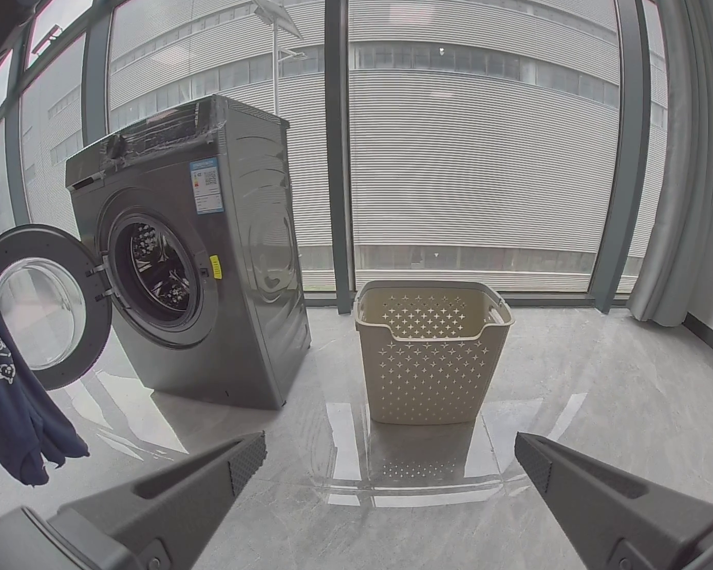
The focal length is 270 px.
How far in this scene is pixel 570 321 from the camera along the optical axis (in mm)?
1113

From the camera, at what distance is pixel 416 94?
1.036 meters

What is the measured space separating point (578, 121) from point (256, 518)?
77.79 inches

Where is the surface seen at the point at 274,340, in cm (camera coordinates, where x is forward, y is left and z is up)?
(73.4, 23.5, -15.4)

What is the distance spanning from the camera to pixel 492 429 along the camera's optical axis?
0.641 meters

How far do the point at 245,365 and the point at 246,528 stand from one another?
0.409 metres

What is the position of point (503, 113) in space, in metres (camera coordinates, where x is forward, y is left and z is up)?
(1.013, -0.664, 0.816)

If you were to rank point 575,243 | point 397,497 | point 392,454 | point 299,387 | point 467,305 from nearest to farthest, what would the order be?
point 397,497 → point 392,454 → point 467,305 → point 299,387 → point 575,243

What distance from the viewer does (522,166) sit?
43.22 inches

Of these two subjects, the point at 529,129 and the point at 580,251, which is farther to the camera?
the point at 580,251

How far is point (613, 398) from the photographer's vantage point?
0.632 m

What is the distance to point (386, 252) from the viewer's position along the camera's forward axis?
135.5cm

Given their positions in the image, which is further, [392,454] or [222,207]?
[392,454]

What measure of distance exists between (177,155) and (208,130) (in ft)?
0.312

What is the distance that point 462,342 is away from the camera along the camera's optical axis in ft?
1.801

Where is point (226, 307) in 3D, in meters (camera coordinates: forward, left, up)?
(0.613, 0.314, -0.051)

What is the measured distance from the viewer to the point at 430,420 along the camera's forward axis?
26.45 inches

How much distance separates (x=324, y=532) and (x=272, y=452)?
0.265m

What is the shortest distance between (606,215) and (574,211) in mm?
237

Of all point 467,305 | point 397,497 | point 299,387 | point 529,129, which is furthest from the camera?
point 529,129

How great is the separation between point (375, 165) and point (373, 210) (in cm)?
21.7

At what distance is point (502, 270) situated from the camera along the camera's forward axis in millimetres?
1326

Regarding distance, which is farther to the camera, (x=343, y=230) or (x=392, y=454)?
(x=343, y=230)
